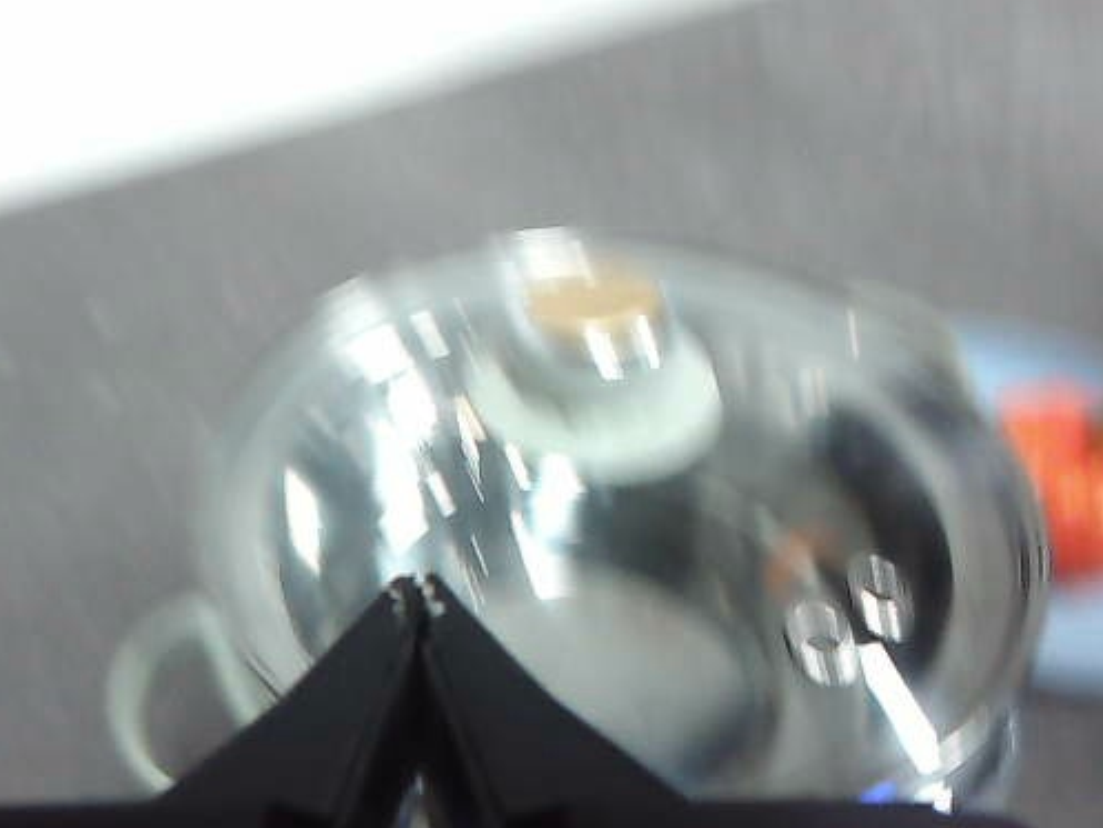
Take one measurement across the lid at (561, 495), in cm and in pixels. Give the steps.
Actual size ≈ 23.6 cm
Edges: (231, 428), (1040, 592)
Size in pixels = sqrt((1040 - 231)^2 + (592 - 428)^2) = 825 px
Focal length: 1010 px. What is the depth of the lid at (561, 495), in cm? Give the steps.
Distance from the camera = focal length * actual size / size in pixels = 1010 * 23.6 / 825 = 28.9 cm
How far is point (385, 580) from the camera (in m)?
0.341
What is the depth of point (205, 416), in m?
0.559
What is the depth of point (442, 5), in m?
0.801
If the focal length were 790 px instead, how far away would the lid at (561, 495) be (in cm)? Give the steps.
Distance from the camera = focal length * actual size / size in pixels = 790 * 23.6 / 825 = 22.6 cm
